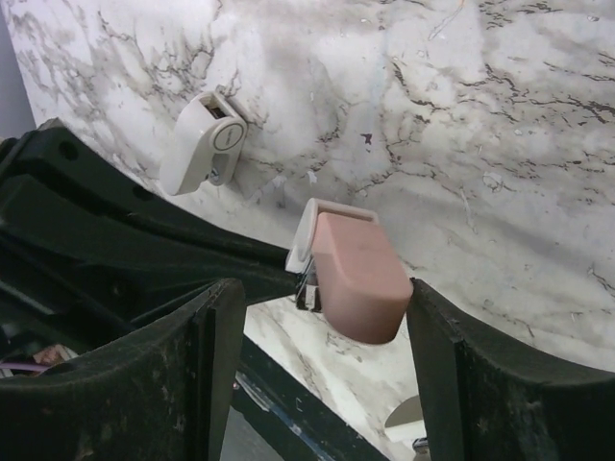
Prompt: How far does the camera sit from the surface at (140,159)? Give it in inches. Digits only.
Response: 15.0

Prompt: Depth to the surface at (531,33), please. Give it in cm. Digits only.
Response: 13.2

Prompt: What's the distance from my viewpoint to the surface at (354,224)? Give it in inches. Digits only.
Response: 5.9

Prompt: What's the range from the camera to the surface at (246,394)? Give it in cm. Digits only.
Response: 40.5

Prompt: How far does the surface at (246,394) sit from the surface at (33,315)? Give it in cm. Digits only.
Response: 26.7

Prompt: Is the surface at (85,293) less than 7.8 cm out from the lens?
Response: no

